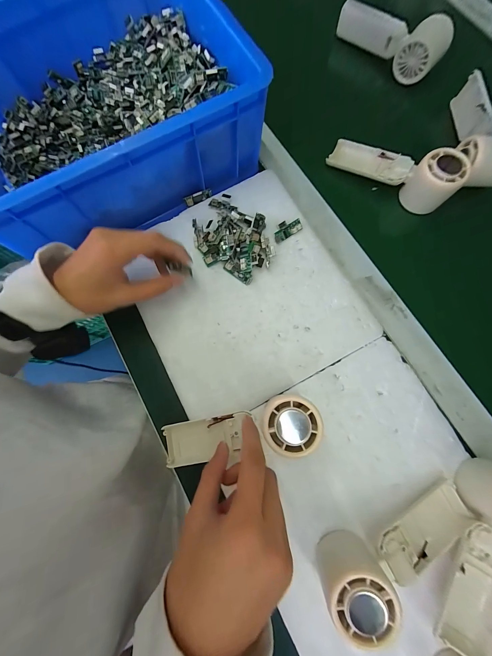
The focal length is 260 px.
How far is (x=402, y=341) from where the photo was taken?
32.2 centimetres

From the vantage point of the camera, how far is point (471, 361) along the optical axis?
431 millimetres

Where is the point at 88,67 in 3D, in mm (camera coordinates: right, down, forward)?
(-218, -358, 337)

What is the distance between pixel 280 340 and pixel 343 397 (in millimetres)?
95

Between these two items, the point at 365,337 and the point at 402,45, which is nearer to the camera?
the point at 365,337

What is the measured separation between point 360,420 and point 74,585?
0.29 m

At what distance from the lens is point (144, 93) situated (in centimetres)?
32.1

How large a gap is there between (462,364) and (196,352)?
428mm

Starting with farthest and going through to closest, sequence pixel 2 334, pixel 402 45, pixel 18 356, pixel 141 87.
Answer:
1. pixel 402 45
2. pixel 141 87
3. pixel 18 356
4. pixel 2 334

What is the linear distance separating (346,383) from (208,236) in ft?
0.78

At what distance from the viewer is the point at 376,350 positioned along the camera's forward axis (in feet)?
1.02

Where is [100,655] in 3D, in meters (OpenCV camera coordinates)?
(-0.099, 0.222, 0.171)

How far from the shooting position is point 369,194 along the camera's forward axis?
14.90 inches

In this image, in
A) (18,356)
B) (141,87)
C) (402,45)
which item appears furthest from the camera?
(402,45)

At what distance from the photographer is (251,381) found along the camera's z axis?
30.1 centimetres

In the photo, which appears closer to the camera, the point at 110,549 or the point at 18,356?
the point at 110,549

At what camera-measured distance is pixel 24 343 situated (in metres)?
0.27

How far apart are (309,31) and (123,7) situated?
87.7 centimetres

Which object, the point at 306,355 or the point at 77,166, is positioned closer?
the point at 77,166

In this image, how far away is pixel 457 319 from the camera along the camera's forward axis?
1.418 ft

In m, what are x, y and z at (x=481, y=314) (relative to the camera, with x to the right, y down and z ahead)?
(0.363, -0.021, 0.420)

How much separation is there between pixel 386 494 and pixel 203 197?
40.9 centimetres

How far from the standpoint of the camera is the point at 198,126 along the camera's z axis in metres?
0.26
